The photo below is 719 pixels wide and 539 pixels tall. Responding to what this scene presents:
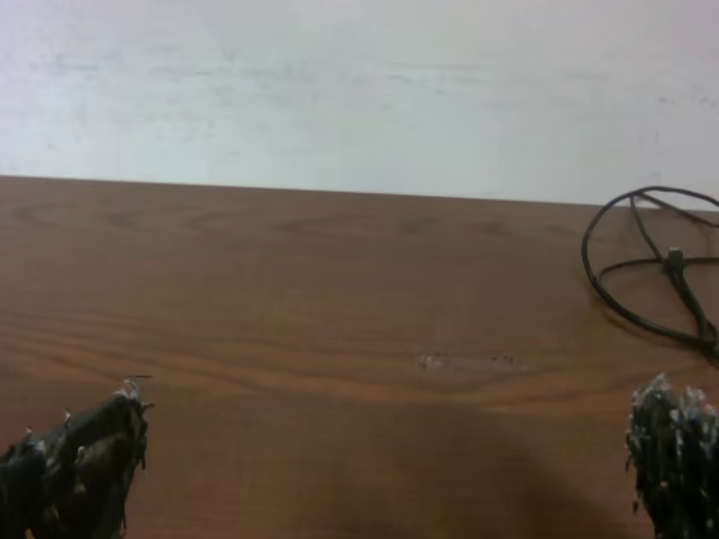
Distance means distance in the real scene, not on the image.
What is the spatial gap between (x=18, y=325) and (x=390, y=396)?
0.302 m

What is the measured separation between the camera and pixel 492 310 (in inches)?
16.18

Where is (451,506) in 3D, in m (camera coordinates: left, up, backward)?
(-0.050, -0.129, -0.261)

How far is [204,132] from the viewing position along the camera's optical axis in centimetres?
60.7

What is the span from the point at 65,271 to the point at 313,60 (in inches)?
13.26

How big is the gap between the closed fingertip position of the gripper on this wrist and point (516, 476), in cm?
21.7

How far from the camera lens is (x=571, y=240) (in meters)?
0.517

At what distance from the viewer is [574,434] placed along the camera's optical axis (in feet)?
0.985

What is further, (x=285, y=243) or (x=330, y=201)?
(x=330, y=201)

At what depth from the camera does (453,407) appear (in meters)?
0.320

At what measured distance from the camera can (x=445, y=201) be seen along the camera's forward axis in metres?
0.600

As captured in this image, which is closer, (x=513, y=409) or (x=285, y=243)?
(x=513, y=409)

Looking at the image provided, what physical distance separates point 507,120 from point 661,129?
178 millimetres

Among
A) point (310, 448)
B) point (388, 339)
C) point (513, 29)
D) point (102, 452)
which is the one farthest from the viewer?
point (513, 29)

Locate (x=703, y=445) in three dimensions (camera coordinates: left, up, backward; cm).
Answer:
(-5.2, -2.7, -7.1)

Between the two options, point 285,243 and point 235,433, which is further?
point 285,243

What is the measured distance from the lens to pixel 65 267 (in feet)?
1.544

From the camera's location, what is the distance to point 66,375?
0.348m

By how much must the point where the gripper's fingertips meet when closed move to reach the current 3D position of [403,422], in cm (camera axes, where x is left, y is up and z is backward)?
(-2.5, -6.4, -21.5)

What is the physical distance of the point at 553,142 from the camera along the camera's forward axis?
56.5cm

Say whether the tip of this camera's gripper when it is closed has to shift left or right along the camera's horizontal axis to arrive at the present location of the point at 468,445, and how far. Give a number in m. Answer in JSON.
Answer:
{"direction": "right", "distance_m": 0.063}

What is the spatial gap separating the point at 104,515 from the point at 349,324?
0.311 metres

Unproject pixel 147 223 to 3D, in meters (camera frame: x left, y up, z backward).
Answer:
(0.235, 0.051, -0.548)

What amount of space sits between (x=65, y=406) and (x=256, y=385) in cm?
12.3

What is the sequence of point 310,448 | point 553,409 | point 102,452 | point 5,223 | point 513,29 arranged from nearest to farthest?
point 102,452 → point 310,448 → point 553,409 → point 513,29 → point 5,223

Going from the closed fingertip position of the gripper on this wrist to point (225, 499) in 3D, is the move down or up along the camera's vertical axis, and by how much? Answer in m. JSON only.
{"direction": "down", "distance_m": 0.091}

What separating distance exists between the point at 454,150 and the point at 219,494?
45.4cm
